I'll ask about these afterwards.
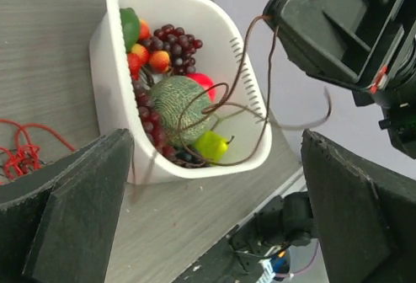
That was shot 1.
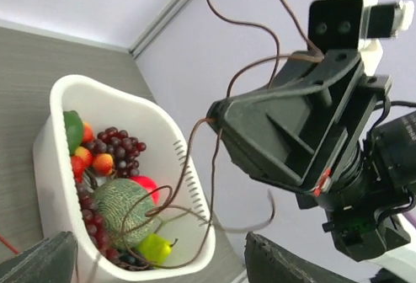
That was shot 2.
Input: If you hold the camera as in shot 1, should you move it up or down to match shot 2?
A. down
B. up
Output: B. up
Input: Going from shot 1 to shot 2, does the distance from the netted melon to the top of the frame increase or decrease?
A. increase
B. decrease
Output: A. increase
